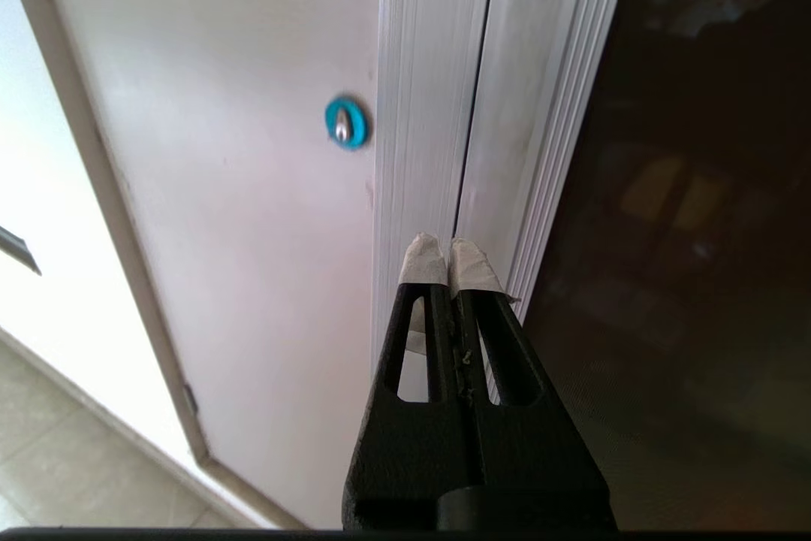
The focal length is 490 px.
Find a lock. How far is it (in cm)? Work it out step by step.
Position in the image: (346, 122)
Edge pixels: (340, 96), (353, 149)
Span in the image = sqrt((353 - 340)^2 + (149 - 96)^2) = 55 px
True span ≈ 4.9 cm
Depth = focal length * true span / span in the image = 490 * 4.9 / 55 = 43.7 cm
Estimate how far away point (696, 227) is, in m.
0.284
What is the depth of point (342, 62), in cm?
43.5
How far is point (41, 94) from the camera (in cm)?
70.4
